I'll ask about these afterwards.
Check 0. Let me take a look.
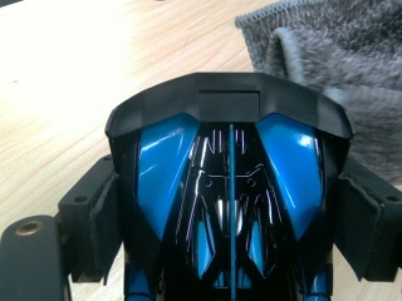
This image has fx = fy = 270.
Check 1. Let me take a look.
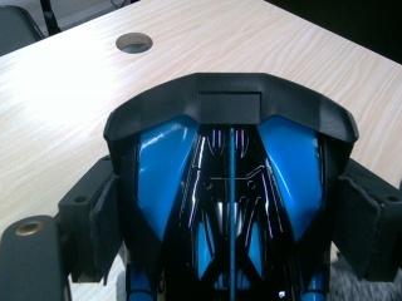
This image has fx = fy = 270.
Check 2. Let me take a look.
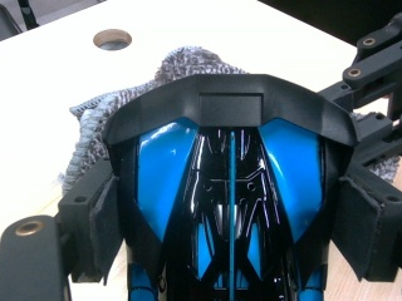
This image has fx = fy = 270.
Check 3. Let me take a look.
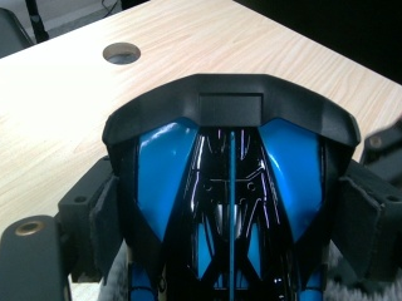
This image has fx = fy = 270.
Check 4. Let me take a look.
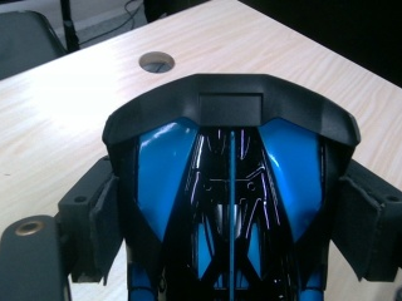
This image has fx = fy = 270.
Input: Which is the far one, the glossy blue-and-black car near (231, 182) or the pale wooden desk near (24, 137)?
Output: pale wooden desk
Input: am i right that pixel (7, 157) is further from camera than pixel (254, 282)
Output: yes
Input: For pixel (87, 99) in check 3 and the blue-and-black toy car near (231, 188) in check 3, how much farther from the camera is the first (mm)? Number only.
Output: 233
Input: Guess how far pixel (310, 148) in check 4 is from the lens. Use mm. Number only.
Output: 72
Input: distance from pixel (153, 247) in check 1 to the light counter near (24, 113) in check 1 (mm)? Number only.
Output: 279
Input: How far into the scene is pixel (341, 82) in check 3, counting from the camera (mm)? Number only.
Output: 379
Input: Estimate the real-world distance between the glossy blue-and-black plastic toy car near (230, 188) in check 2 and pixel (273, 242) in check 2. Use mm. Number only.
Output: 19
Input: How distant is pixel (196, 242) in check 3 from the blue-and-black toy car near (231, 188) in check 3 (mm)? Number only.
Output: 17
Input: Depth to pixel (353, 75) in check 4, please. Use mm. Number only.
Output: 413
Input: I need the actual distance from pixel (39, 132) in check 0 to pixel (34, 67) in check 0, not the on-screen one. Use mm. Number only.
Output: 86
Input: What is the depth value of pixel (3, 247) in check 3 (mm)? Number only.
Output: 54
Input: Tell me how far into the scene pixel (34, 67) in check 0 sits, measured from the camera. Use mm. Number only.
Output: 262
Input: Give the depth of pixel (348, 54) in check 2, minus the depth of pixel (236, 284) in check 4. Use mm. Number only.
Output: 316
